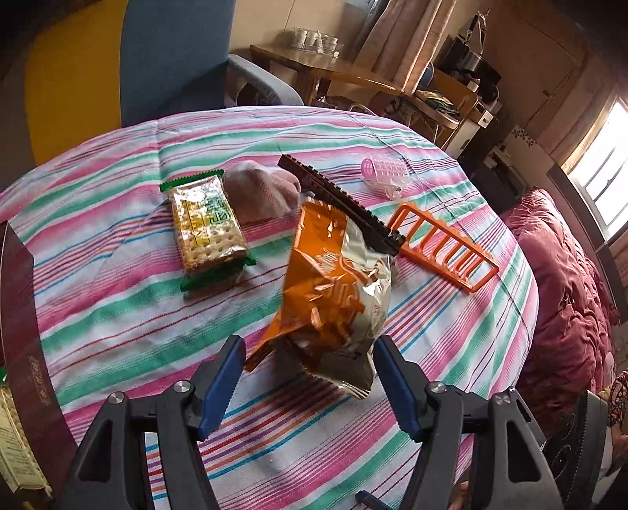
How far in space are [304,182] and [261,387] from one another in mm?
191

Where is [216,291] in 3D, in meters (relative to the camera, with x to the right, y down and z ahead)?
(-0.064, 0.012, 0.159)

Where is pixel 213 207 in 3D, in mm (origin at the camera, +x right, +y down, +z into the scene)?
(-74, -52, 173)

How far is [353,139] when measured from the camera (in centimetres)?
33.5

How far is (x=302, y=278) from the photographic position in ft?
0.39

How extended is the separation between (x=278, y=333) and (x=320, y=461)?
0.289ft

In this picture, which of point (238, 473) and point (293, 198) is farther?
point (293, 198)

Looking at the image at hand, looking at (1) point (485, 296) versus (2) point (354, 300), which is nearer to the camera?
(2) point (354, 300)

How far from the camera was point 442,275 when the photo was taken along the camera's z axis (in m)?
0.23

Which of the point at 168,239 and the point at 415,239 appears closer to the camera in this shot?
the point at 168,239

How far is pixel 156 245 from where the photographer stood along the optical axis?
16.1cm

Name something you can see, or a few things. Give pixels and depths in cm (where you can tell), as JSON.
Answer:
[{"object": "green cracker packet", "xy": [207, 227], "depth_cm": 16.3}, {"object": "striped tablecloth", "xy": [117, 314], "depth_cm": 12.6}, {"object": "orange rack", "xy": [442, 243], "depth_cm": 22.7}, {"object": "pink hair roller", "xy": [386, 172], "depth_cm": 26.6}, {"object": "dark red box", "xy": [20, 297]}, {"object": "red quilt", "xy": [569, 294]}]

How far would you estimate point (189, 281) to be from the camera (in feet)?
0.49

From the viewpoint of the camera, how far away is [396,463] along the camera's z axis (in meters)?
0.12

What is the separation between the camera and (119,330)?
4.77 inches

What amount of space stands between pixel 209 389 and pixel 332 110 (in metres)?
0.49

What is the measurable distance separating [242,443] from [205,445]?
0.02 meters

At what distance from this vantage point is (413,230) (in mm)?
228
